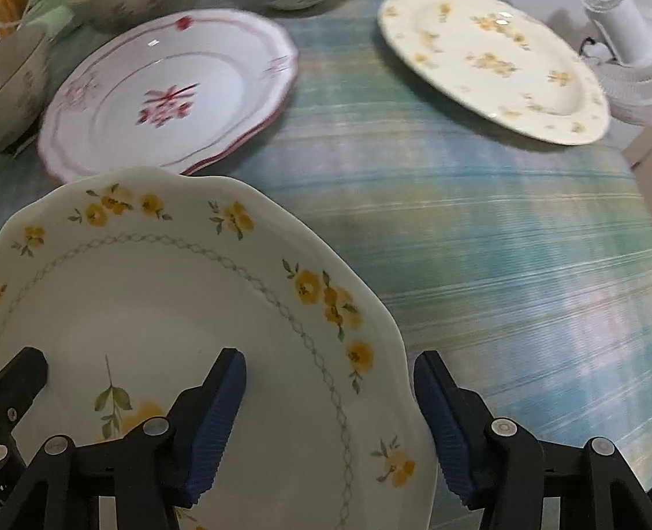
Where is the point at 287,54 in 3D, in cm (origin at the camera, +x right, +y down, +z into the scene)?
(-2.4, -13.1, 19.3)

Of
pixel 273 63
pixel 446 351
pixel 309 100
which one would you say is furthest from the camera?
pixel 309 100

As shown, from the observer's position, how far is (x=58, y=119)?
0.17 metres

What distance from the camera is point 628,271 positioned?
0.622 feet

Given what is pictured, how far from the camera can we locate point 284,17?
26.2 centimetres

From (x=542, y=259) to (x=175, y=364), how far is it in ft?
0.67

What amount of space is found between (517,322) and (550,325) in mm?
25

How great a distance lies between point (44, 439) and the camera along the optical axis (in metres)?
0.10

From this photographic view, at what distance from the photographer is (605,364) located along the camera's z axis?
0.542 ft

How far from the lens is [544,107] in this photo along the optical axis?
0.748ft

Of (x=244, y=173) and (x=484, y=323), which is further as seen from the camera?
(x=244, y=173)

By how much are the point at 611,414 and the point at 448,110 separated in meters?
0.23

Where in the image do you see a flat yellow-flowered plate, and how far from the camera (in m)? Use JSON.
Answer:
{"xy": [493, 55], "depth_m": 0.253}

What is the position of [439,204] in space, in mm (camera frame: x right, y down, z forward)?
(65, -35, 196)

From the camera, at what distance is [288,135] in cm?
20.8

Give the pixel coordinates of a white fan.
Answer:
[637,49]

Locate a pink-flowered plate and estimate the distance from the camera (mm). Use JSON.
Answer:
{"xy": [170, 96], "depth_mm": 210}

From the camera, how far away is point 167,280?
12.7 centimetres

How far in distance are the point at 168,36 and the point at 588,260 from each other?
1.132 feet

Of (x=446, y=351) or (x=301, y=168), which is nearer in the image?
(x=446, y=351)
